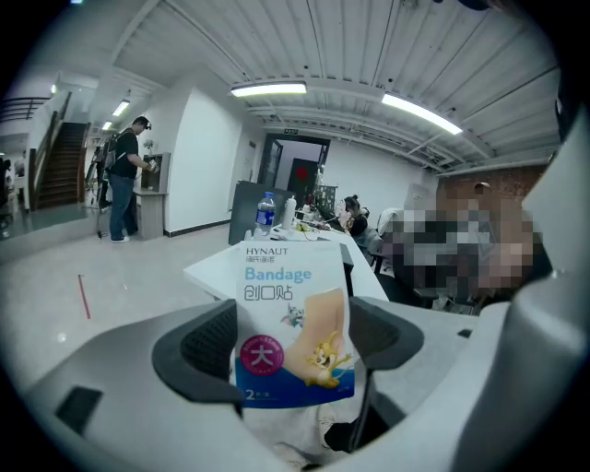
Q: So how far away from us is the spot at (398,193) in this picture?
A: 3.1 meters
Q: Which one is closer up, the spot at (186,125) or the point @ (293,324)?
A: the point @ (293,324)
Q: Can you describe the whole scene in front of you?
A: I'm looking through a wide, round-edged view of an indoor workspace with white walls, a corrugated ceiling and bright strip lights. A flat packet with a cartoon mouse on it is up close between my gripper's jaws, with a cluttered table behind it. Someone stands at a stand on the left near a staircase, other people are further back, and part of the right side is pixelated.
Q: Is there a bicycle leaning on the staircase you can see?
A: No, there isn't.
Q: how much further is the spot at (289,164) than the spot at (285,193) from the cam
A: 3.2 meters
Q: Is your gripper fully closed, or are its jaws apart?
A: Its jaws are apart, around a packet.
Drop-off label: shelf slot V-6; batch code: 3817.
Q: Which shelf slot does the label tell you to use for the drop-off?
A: The label says to use shelf slot V-6.
